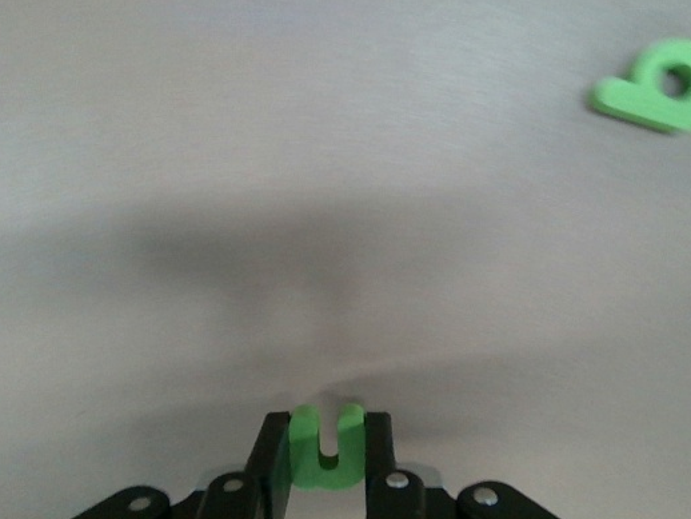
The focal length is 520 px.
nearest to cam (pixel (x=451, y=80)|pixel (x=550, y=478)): Pixel (x=451, y=80).
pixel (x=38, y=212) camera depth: 168 millimeters.
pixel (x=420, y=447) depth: 178 millimeters.
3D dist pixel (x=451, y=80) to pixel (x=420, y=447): 122 millimeters.
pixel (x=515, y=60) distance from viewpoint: 153 millimeters.
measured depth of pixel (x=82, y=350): 176 millimeters.
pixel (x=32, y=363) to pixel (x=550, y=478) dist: 183 millimeters.
